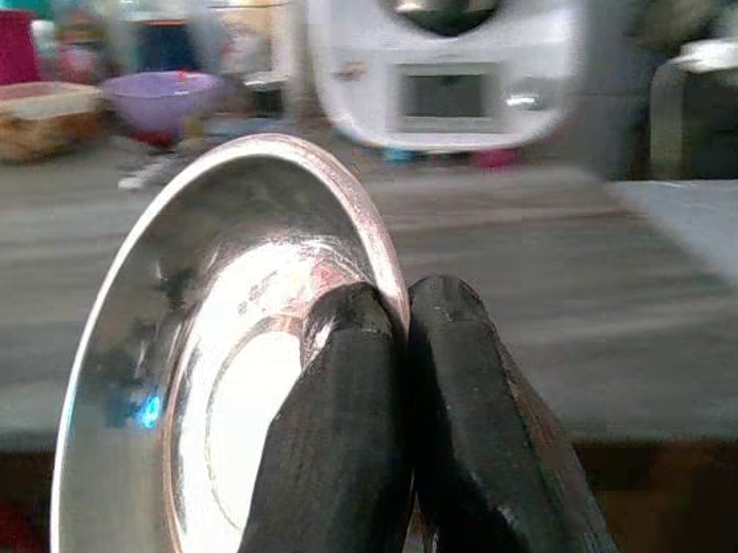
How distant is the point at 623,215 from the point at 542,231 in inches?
3.28

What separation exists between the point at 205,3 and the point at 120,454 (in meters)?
0.764

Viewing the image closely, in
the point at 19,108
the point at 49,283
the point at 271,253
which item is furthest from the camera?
the point at 19,108

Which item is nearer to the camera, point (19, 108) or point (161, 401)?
point (161, 401)

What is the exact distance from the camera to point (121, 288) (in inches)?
6.88

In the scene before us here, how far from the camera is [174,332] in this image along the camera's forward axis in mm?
186

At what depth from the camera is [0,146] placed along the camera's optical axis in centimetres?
56.9

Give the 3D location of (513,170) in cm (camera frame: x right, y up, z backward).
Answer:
(14.7, 10.8, -55.5)

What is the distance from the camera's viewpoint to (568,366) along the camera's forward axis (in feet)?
0.885

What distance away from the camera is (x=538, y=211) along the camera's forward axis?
0.454 metres

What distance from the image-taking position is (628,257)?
0.376 metres

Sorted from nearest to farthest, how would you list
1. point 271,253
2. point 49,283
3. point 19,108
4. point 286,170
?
1. point 286,170
2. point 271,253
3. point 49,283
4. point 19,108

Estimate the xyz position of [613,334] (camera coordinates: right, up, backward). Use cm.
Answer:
(13.1, -3.1, -29.4)

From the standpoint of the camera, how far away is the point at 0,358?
0.902ft

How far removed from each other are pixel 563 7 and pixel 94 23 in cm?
64.0

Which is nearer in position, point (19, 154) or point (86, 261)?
point (86, 261)

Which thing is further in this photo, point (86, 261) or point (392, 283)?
point (86, 261)

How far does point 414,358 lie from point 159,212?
0.365 ft

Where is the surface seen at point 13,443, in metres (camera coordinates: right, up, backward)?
(-0.158, -0.075, -0.237)

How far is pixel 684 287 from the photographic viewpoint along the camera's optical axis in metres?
0.339

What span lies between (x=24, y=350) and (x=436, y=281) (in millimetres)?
271

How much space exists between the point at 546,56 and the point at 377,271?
1.851 ft

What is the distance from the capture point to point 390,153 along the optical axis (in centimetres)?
58.5
